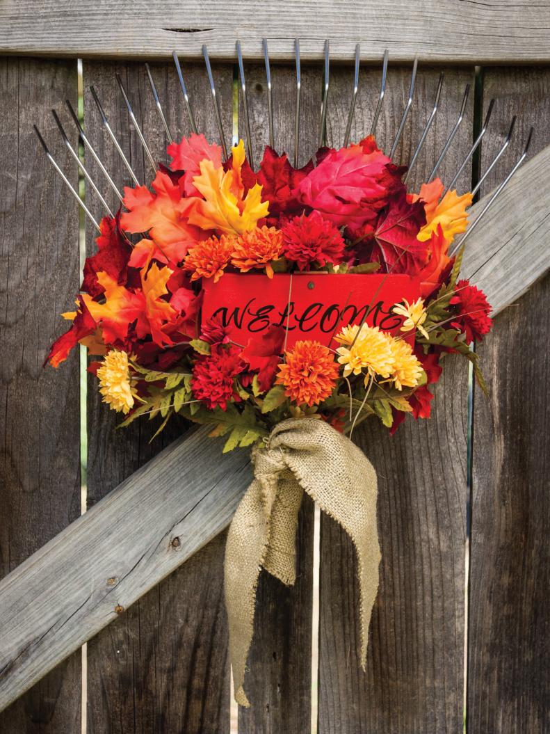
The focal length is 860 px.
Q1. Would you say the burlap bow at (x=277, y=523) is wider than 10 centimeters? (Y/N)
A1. Y

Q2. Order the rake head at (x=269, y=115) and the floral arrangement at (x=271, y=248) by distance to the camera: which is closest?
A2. the floral arrangement

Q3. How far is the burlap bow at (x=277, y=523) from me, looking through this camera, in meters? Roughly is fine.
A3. 0.79 meters

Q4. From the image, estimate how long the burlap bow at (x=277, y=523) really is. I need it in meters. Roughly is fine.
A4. 0.26 meters

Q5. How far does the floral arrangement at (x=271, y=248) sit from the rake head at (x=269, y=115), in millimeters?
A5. 192 millimeters

